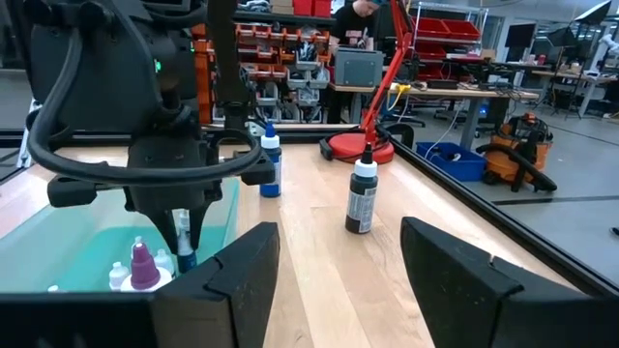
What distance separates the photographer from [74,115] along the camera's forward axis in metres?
0.166

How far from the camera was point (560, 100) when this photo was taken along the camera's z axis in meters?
4.673

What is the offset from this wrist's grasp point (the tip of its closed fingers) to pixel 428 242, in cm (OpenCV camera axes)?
(2.1, -0.1, -2.5)

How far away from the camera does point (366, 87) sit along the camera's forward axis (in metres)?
2.022

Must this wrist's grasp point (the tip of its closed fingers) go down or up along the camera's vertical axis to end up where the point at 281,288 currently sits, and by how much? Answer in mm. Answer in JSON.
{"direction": "down", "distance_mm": 91}

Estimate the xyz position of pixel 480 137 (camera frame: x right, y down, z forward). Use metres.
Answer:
(1.839, -0.422, 3.406)

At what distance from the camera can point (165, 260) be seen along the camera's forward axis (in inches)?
11.10

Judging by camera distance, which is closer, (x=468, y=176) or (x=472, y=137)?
(x=468, y=176)

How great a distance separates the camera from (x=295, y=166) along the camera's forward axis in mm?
597

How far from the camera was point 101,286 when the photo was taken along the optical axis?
0.296 m

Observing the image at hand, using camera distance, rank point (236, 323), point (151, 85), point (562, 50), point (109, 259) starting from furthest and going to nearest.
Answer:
point (562, 50)
point (109, 259)
point (151, 85)
point (236, 323)

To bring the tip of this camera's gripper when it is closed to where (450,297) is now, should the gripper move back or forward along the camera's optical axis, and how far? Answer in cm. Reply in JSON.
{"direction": "back", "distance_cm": 3.4}

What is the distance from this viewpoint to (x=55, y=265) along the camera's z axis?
0.310m

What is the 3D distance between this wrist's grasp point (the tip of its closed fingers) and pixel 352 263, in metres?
0.254

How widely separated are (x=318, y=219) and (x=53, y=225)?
292 mm

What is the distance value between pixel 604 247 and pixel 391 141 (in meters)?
1.895

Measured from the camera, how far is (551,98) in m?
4.716

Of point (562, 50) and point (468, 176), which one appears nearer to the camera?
point (468, 176)

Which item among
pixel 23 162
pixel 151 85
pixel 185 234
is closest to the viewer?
pixel 151 85

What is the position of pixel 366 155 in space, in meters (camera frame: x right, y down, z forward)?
(0.065, -0.025, 0.373)

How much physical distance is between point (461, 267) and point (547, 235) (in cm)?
228.5

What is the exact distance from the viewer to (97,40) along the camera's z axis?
0.157 m

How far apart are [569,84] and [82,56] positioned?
5.997 m

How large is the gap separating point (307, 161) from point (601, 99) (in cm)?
598.1

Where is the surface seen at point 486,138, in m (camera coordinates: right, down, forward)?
(1.889, -0.406, 3.361)

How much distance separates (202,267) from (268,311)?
0.098 ft

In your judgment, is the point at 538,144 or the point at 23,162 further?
the point at 538,144
